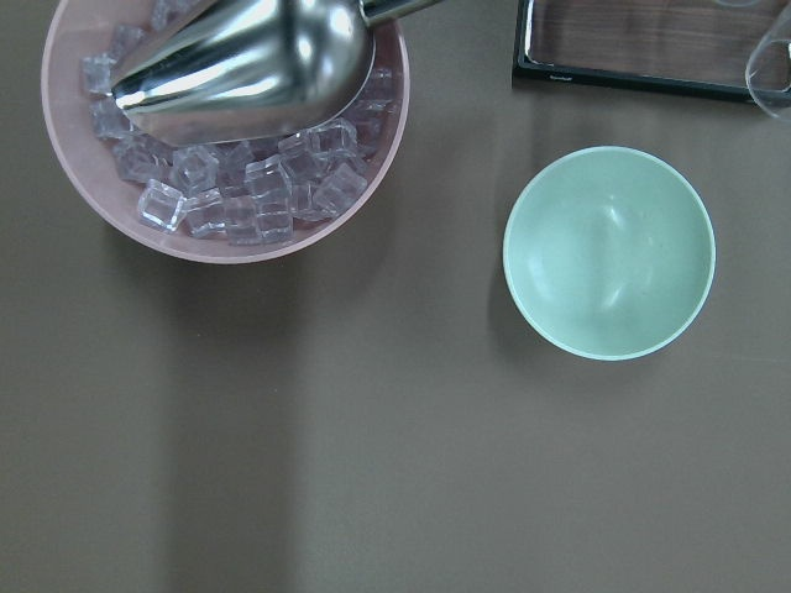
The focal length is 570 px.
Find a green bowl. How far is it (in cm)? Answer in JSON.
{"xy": [611, 253], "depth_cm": 40.9}
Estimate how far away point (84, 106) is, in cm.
33.6
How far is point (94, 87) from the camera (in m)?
0.34
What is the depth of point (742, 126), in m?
0.42
